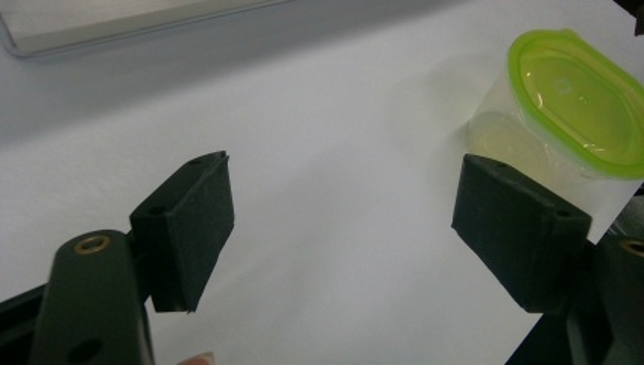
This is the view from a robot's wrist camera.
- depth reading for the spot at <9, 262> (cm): 13.2
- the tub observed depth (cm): 17.8
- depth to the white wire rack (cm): no white wire rack visible
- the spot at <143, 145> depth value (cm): 17.0
